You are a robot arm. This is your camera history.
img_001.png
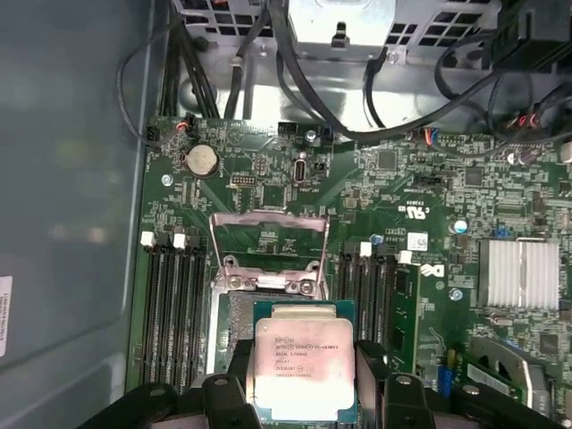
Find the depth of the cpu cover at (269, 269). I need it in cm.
Maybe 23.3 cm.
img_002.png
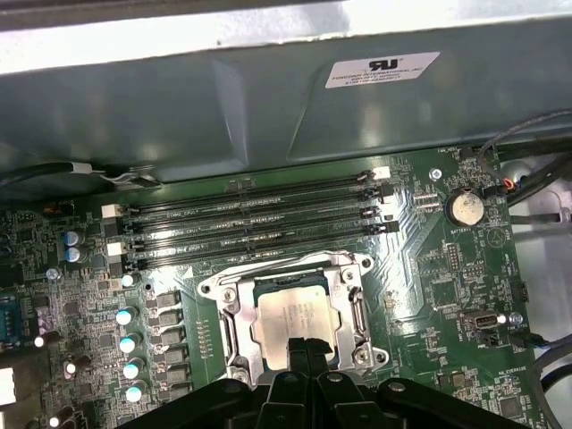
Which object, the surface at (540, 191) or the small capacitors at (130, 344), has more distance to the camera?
Probably the surface at (540, 191).
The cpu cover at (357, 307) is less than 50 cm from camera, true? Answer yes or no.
yes
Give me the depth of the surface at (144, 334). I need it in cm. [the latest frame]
19.8 cm, roughly.
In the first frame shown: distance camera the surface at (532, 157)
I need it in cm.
Approximately 23.4 cm.
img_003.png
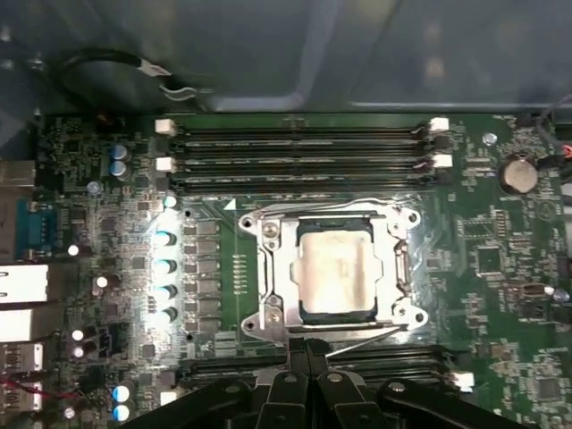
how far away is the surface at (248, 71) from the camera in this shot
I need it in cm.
Roughly 16.8 cm.
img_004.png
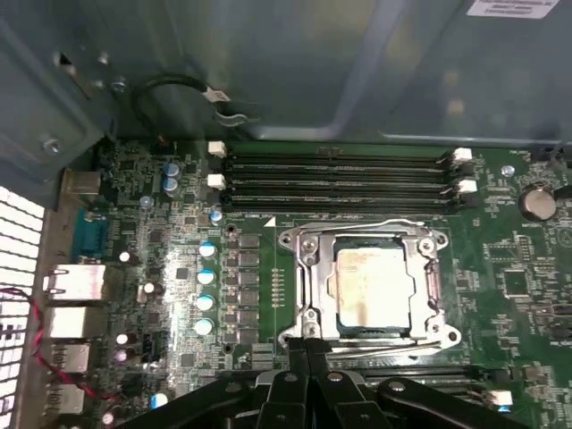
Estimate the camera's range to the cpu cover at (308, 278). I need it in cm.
The cpu cover at (308, 278) sits about 19.9 cm away.
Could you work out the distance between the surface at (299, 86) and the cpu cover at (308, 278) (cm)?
I get 10.2 cm.
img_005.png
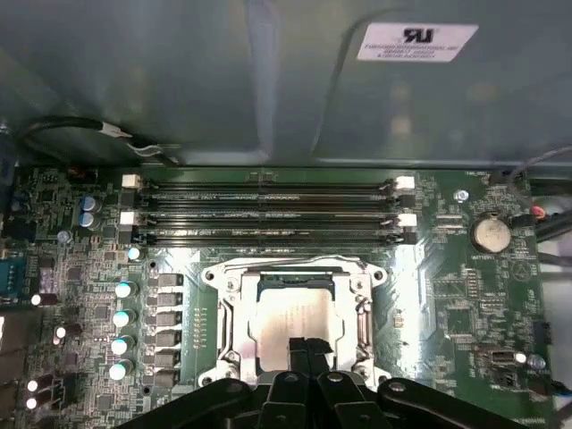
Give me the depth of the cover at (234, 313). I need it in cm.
It's 18.9 cm away.
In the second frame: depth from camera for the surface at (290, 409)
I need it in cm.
Looks like 9.1 cm.
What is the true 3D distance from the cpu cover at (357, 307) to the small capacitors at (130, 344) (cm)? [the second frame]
About 12.6 cm, straight-line.
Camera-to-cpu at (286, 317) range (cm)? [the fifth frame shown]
Roughly 18.7 cm.
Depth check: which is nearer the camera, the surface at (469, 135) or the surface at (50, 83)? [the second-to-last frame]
The surface at (50, 83), it seems.
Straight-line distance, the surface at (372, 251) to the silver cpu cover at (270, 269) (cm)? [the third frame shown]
Around 5.7 cm, point to point.
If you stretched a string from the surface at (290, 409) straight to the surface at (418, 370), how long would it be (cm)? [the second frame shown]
Looks like 14.7 cm.
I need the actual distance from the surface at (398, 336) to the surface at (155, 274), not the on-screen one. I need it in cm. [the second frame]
My estimate is 14.6 cm.
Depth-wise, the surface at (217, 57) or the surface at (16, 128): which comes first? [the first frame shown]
The surface at (16, 128) is closest.
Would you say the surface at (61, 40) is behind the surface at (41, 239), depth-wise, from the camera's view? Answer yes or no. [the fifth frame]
no
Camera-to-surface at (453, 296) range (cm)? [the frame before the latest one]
About 20.7 cm from the camera.
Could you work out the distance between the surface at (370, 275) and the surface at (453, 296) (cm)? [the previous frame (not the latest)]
Just about 5.4 cm.
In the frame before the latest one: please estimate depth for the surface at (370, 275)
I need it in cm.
Close to 19.8 cm.
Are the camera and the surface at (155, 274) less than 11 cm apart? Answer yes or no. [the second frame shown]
no
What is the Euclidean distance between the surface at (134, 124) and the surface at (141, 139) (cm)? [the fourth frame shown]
About 1.8 cm, straight-line.
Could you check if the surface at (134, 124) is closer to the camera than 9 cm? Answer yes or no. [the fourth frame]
no
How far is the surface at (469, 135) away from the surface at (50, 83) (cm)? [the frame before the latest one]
22.3 cm
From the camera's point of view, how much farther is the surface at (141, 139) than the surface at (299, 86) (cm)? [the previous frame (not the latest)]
3.8 cm behind.
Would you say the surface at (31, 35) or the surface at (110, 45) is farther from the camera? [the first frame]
I'd go with the surface at (110, 45).
